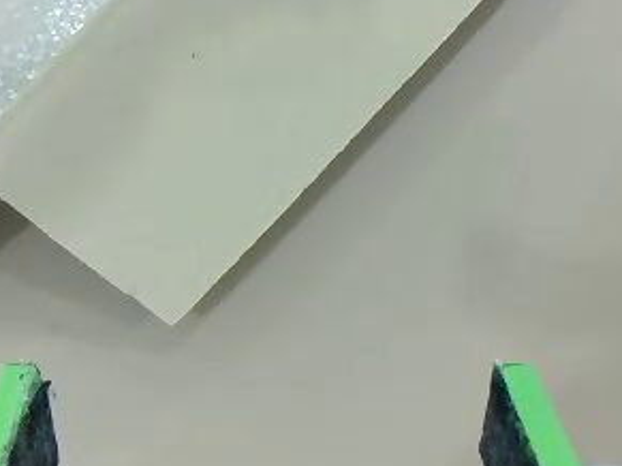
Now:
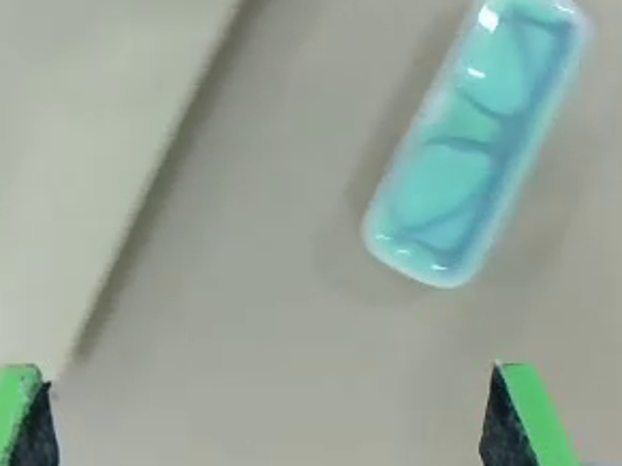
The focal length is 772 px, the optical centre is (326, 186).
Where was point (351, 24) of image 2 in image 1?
[546, 79]
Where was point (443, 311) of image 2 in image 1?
[548, 368]
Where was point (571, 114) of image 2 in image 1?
out of view
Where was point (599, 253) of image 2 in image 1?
out of view
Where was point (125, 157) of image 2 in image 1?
[313, 128]
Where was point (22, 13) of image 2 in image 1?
out of view
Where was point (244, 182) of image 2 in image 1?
[406, 191]
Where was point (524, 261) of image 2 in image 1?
out of view
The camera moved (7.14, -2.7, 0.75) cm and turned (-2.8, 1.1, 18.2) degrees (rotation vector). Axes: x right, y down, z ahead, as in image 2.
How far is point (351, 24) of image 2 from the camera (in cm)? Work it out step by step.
In image 1: (546, 79)
Lens distortion: too large to triangulate
Estimated depth ≈ 39.4 cm
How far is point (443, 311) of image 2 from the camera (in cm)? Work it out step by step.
In image 1: (548, 368)
Lens distortion: too large to triangulate
Estimated depth ≈ 38.7 cm
